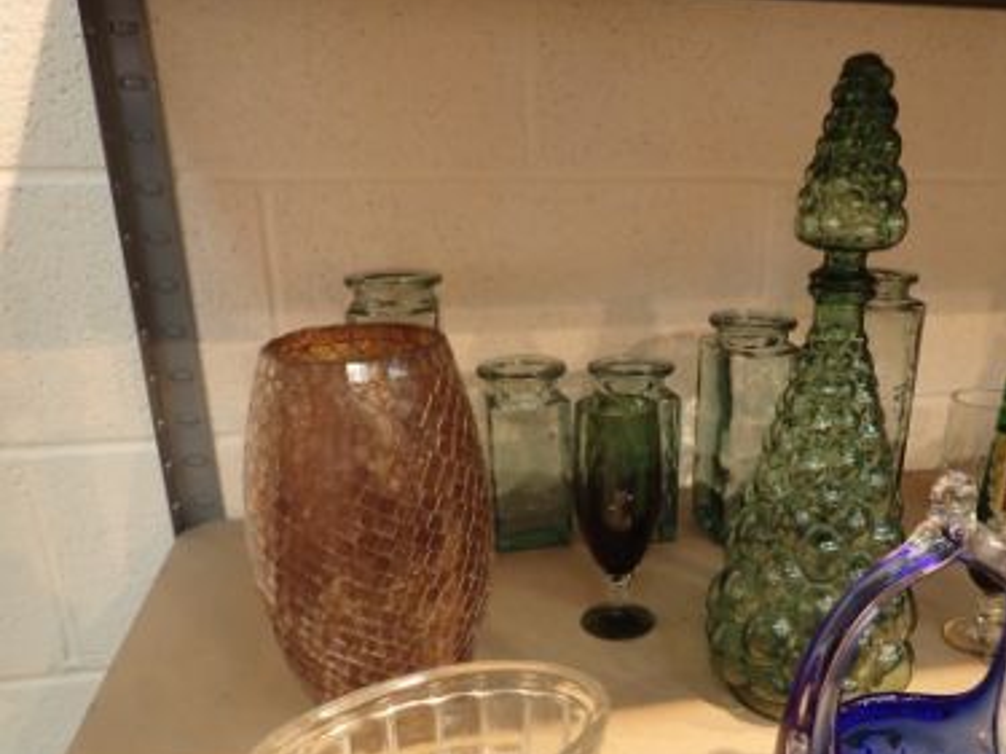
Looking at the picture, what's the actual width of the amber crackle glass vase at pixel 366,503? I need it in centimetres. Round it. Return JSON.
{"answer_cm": 13}
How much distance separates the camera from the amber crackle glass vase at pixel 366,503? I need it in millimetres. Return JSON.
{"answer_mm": 688}
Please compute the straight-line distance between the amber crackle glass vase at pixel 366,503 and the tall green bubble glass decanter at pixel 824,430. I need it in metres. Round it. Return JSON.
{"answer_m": 0.25}
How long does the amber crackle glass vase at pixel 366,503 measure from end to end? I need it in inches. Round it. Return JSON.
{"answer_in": 7}
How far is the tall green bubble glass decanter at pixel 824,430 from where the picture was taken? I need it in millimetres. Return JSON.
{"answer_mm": 751}
